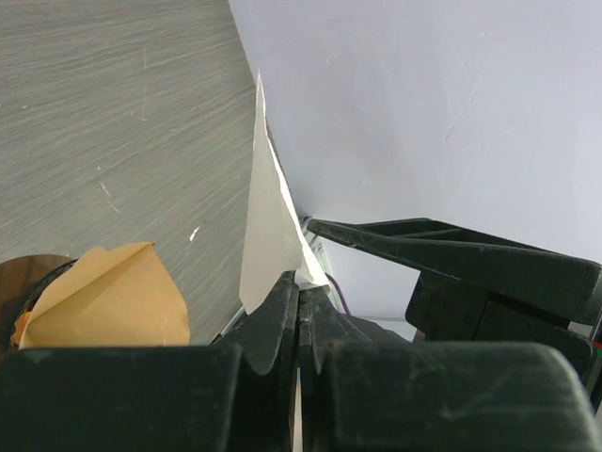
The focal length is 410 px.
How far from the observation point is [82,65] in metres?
0.446

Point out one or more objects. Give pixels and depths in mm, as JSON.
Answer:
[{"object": "white coffee filter", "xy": [272, 235], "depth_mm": 159}]

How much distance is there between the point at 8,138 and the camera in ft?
1.240

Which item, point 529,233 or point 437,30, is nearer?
point 437,30

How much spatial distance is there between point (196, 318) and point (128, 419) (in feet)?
1.888

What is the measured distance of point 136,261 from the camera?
24.3cm

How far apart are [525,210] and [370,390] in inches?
30.52

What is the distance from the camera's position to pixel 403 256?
18.1cm

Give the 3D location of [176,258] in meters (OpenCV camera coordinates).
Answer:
(-0.169, 0.044, 0.551)

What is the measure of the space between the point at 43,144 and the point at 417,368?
46.7 cm

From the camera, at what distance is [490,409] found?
0.100 feet

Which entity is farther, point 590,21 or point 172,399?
point 590,21

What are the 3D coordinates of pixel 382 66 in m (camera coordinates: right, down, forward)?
(0.136, -0.266, 0.677)

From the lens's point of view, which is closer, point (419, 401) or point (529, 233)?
point (419, 401)

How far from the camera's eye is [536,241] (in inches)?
28.34

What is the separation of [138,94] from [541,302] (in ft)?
1.652

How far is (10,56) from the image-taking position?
1.259ft

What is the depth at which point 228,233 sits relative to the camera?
2.133 feet
